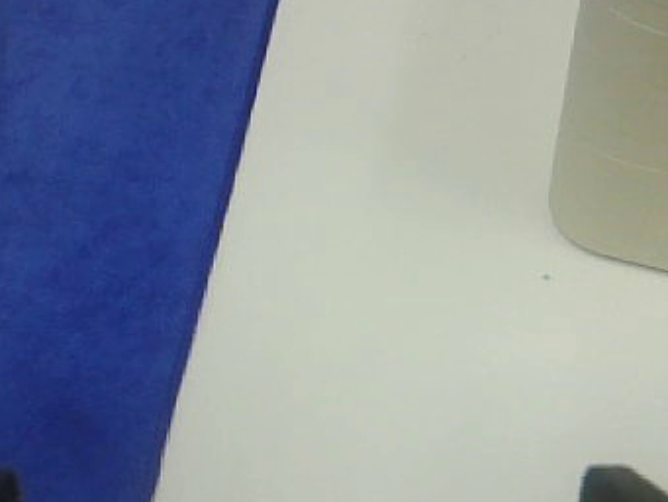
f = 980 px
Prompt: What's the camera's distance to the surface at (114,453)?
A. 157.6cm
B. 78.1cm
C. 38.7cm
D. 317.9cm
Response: C

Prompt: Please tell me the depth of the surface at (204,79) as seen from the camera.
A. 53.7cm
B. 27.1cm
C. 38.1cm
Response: A

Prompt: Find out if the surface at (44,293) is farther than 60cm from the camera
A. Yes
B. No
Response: B

